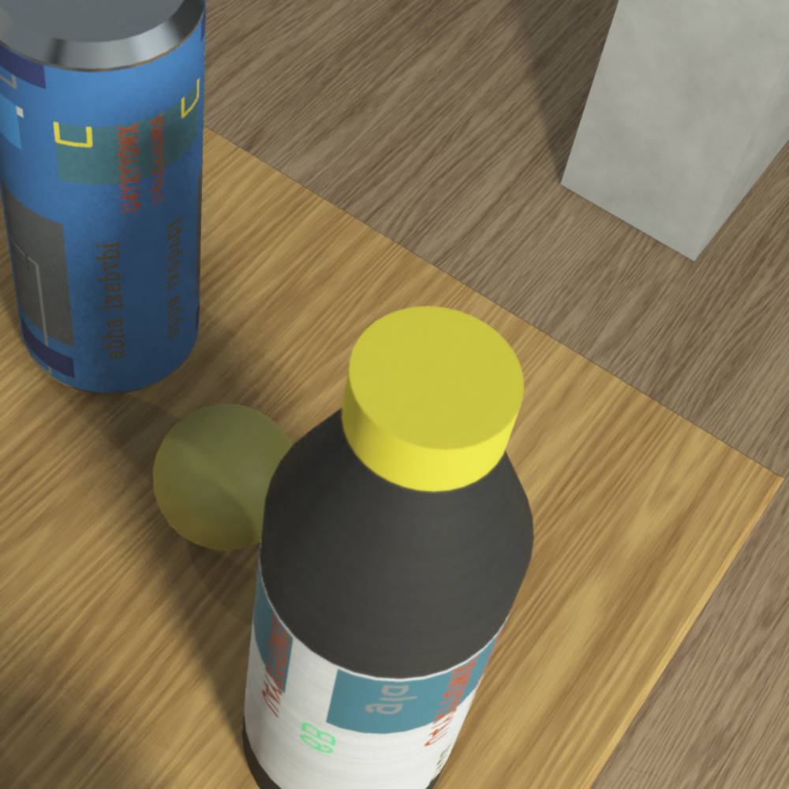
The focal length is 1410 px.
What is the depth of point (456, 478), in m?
0.24
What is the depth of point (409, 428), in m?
0.23
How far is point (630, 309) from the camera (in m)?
1.48
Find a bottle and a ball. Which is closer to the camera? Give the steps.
Bottle: at (388, 561), depth: about 25.4 cm
Ball: at (218, 474), depth: about 36.6 cm
Depths: 25.4 < 36.6
Closer to the camera: bottle
